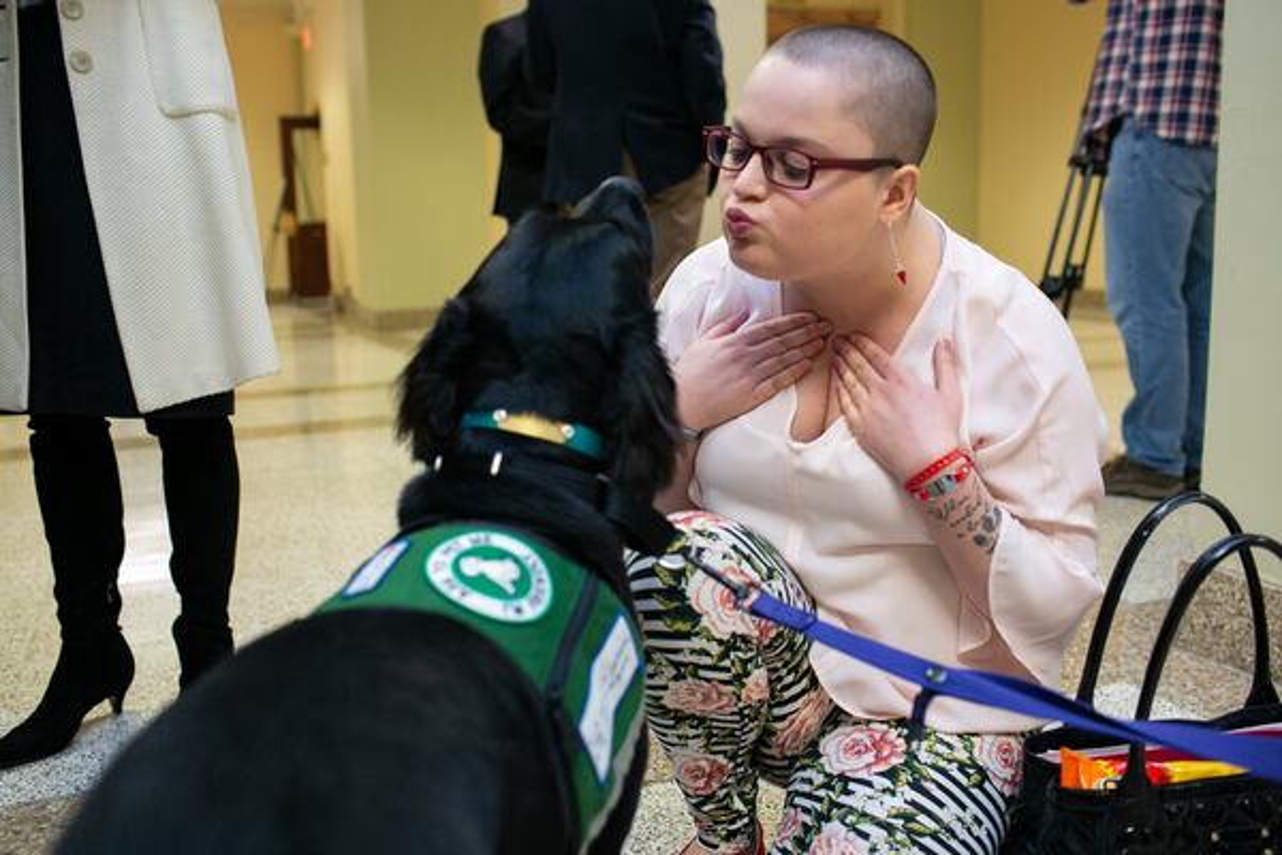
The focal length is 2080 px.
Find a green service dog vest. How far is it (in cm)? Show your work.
Location: (535, 640)
Opposite edges: (411, 533), (637, 738)
Span in the image = √((637 - 411)² + (738 - 533)²) = 305 px
True span ≈ 25.4 cm
Distance = focal length · true span / span in the image = 2080 · 25.4 / 305 = 173.2 cm
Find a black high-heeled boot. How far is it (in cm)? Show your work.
Location: (199, 535)
Opposite edges: (197, 417), (204, 672)
Span in the image = √((204 - 197)² + (672 - 417)²) = 255 px
True span ≈ 30.5 cm
Distance = focal length · true span / span in the image = 2080 · 30.5 / 255 = 248.8 cm
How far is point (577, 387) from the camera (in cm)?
183.9
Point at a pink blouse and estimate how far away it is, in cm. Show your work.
Location: (877, 509)
Opposite edges: (723, 240), (1056, 685)
Span in the image = √((1056 - 723)² + (685 - 240)²) = 556 px
True span ≈ 55.1 cm
Distance = focal length · true span / span in the image = 2080 · 55.1 / 556 = 206.1 cm
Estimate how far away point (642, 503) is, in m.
1.832
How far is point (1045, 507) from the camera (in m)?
2.031
